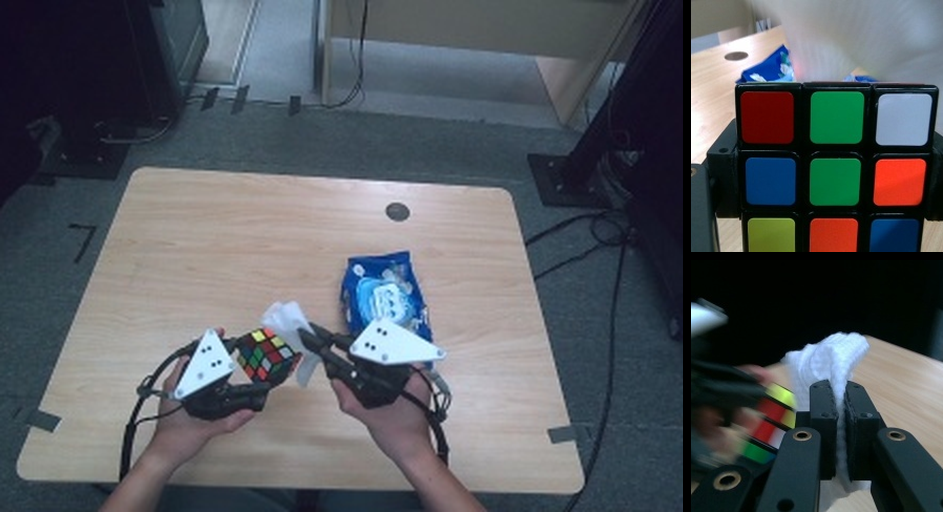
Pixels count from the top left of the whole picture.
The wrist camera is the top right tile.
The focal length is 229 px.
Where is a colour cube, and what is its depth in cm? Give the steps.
Position in the image: (835, 173)
Opposite edges: (737, 167), (930, 167)
Size in the image = 930 - 737 = 193 px
Real size: about 6.2 cm
Depth = focal length * real size / size in the image = 229 * 6.2 / 193 = 7.4 cm
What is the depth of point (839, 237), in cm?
7.6
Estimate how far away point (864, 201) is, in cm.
7.4
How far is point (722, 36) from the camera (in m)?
2.093
